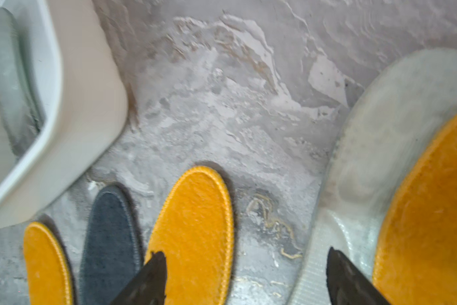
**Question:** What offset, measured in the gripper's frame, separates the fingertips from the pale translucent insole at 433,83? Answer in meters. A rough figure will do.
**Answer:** 0.10 right; 0.06 up; 0.06 forward

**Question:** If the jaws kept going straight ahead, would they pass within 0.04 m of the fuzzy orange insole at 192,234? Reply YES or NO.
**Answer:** NO

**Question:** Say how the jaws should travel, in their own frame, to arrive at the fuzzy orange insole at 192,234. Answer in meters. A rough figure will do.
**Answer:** 0.05 left; 0.06 down; 0.06 forward

